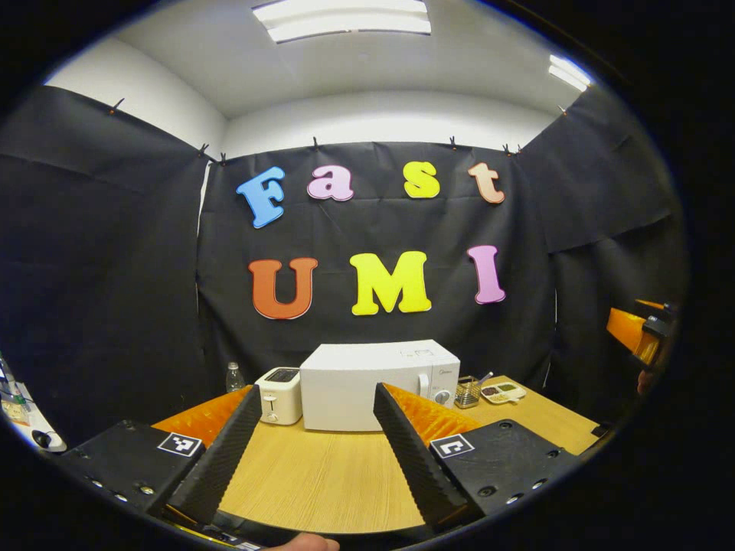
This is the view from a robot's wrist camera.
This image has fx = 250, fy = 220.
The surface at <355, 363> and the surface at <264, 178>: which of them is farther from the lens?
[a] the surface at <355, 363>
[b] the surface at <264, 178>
b
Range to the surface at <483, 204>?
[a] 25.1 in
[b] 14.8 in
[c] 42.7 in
c
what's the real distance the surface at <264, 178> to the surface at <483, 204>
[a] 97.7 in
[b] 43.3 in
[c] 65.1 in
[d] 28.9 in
b
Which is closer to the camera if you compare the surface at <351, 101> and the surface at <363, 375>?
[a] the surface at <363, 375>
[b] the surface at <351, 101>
a
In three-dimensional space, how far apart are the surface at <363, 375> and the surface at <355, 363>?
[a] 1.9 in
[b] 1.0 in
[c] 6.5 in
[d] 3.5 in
a
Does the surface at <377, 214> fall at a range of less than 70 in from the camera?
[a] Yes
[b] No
a
